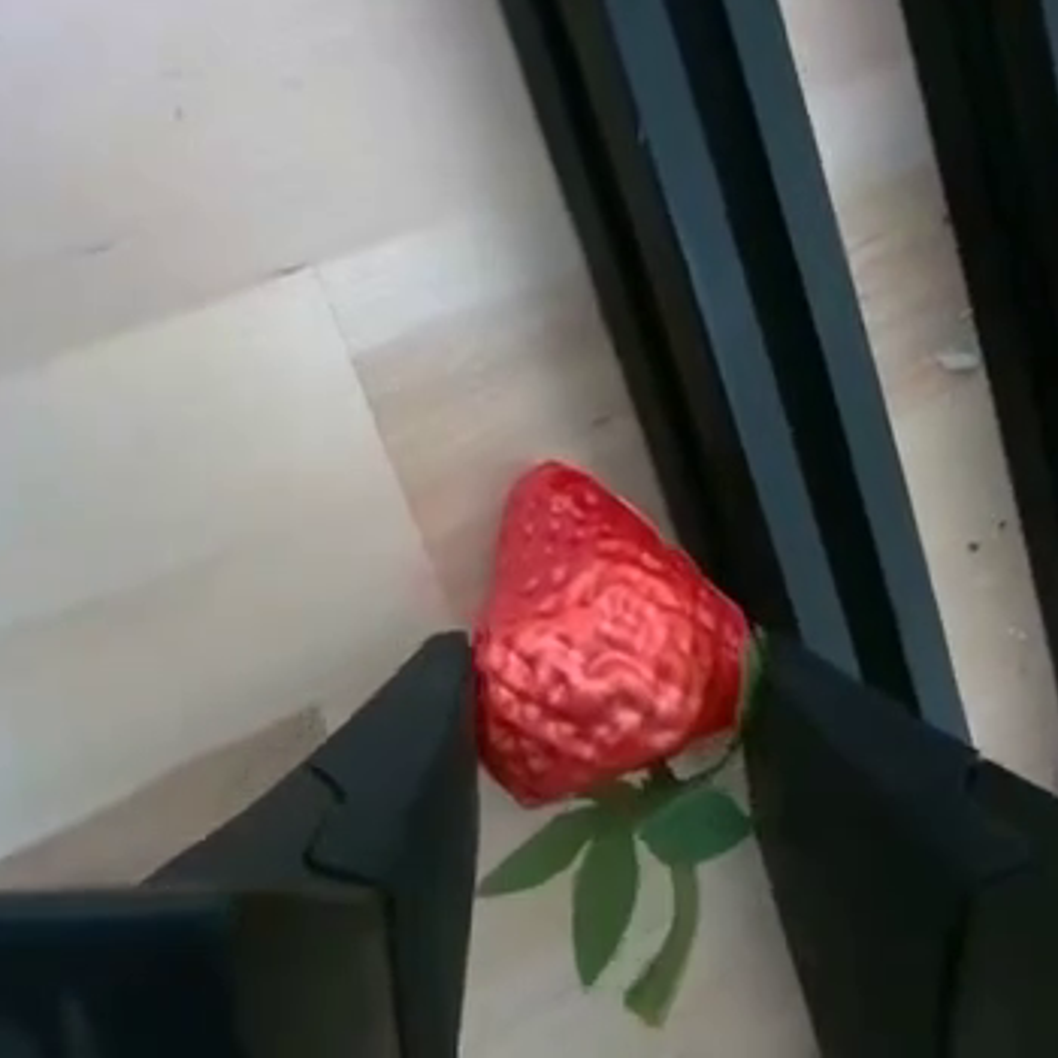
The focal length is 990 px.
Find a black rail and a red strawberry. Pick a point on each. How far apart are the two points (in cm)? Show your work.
Black rail: pixel (790, 364), depth ≈ 10.4 cm
Red strawberry: pixel (606, 651), depth ≈ 9.4 cm
Difference across the image ≈ 3.5 cm
Depth difference = 10.4 − 9.4 = 1.0 cm
Total distance = √(difference across the image² + depth difference²) = √(3.5² + 1.0²) = 3.6 cm
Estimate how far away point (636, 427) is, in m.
0.117
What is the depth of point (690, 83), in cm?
9.5
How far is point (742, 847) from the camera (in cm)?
13.2
